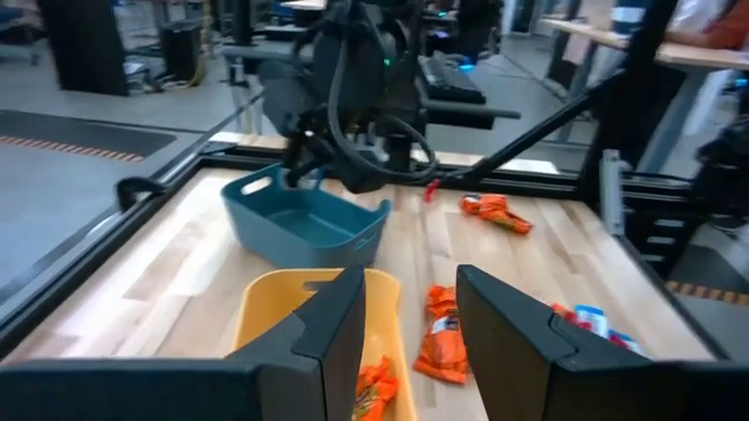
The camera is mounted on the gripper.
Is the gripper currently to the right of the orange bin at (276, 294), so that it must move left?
Yes.

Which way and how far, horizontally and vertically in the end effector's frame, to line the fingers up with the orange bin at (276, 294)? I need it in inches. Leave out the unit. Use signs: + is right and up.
[-4.3, -5.6]

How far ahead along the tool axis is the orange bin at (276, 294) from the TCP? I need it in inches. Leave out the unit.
8.8

